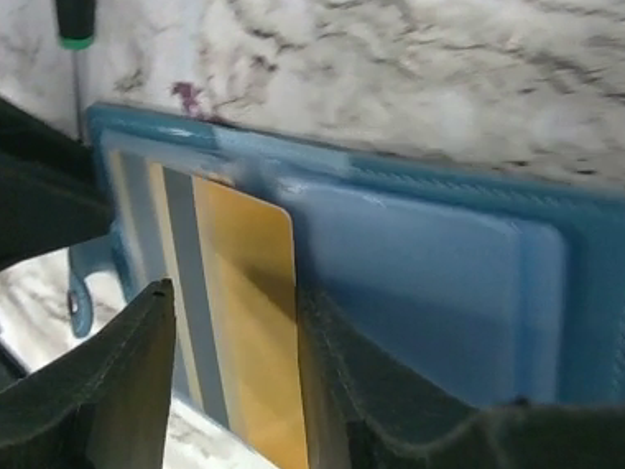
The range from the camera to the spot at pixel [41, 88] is 21 cm.
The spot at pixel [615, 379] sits 12 cm from the camera.
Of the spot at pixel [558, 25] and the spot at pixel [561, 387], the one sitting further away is the spot at pixel [561, 387].
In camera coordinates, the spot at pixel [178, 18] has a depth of 16 cm.
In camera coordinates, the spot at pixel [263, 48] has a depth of 15 cm.
